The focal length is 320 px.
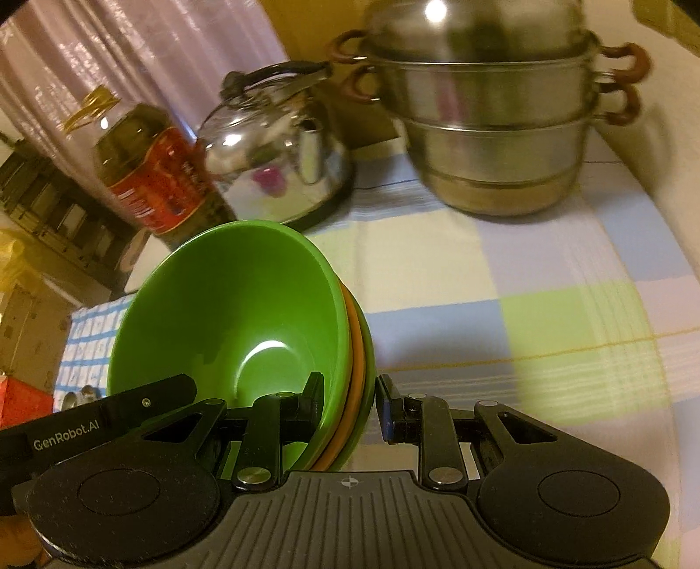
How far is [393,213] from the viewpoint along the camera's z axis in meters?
0.45

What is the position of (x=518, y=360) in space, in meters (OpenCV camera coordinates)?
(0.171, 0.058, 0.296)

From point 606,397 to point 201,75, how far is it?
166.9cm

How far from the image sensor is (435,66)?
23.5 cm

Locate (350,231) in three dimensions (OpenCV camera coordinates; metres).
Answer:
(0.002, -0.102, 0.459)

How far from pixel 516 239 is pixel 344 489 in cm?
38.9

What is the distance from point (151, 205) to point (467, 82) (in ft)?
1.57

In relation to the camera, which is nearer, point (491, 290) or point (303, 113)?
point (491, 290)

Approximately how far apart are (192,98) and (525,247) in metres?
1.53

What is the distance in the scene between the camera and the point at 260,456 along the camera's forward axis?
65 mm

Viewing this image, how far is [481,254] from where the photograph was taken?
370 millimetres

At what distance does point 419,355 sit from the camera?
1.108 ft

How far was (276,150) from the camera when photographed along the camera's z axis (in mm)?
391

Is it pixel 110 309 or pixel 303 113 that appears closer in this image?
pixel 303 113

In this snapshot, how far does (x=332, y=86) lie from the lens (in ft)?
1.39

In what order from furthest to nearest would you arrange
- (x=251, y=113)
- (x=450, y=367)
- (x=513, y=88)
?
1. (x=251, y=113)
2. (x=450, y=367)
3. (x=513, y=88)

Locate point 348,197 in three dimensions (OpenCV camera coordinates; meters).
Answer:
(-0.002, -0.166, 0.498)

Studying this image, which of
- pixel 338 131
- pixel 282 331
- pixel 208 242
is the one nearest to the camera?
pixel 208 242

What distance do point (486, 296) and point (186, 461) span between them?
34.4cm

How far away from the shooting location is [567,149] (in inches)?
10.82

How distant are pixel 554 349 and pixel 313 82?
0.44 m

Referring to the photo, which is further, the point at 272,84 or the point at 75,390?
the point at 75,390

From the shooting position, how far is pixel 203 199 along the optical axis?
501 millimetres
